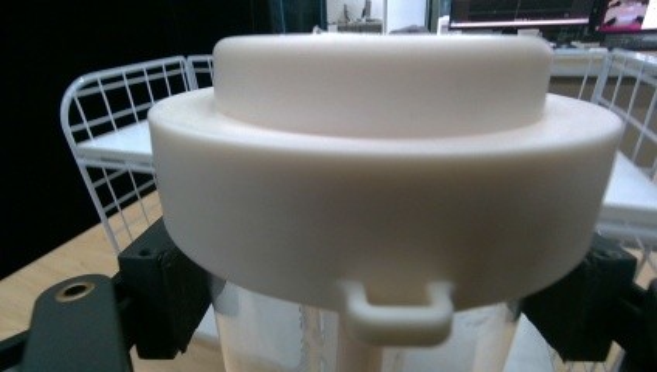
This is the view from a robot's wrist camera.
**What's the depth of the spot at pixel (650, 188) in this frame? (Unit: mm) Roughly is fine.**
166

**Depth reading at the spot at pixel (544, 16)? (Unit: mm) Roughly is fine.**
1605

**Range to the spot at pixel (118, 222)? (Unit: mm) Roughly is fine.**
554

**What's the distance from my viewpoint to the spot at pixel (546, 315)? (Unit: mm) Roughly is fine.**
77

